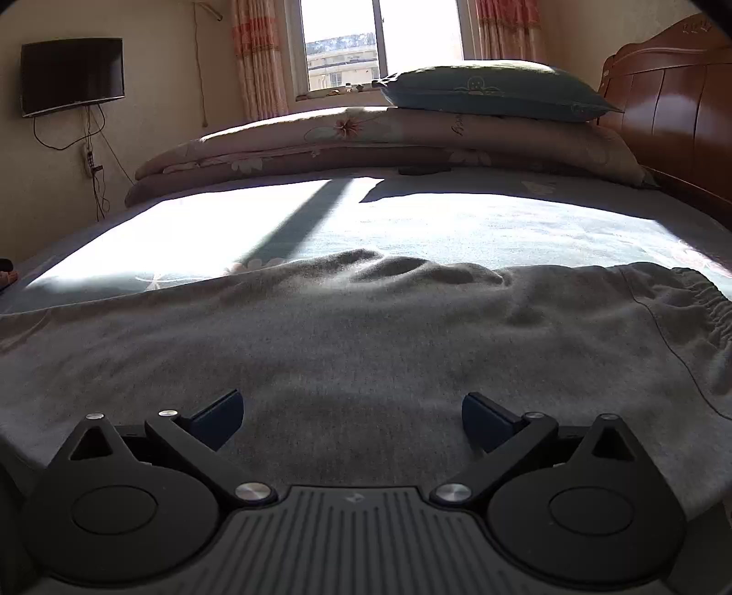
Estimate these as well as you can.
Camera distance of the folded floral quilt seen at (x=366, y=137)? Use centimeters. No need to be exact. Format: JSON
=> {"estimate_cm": 89}
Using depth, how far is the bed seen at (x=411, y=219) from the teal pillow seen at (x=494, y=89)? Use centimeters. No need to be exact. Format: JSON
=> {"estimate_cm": 62}
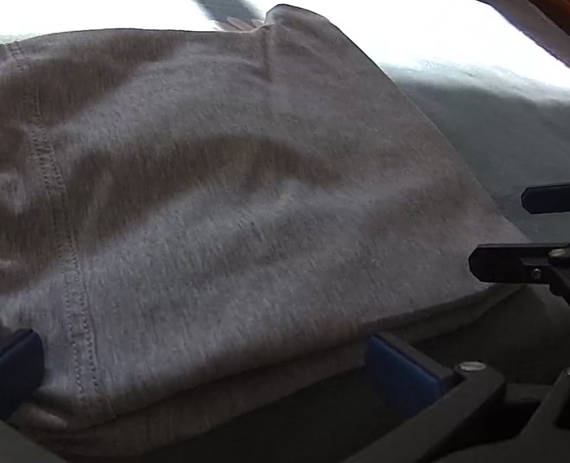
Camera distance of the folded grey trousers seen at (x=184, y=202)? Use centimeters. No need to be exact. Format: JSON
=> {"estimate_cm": 19}
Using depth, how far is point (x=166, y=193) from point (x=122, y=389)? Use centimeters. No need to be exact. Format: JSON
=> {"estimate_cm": 8}
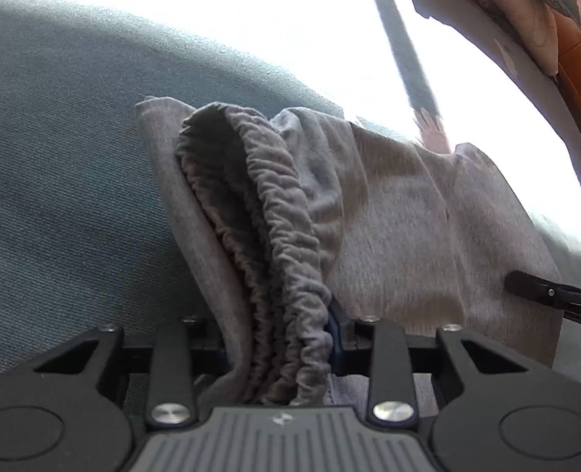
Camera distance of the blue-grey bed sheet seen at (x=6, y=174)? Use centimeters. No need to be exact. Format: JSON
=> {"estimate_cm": 13}
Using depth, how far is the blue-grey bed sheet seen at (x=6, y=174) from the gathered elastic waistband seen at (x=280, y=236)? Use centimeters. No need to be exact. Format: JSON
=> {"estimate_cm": 13}
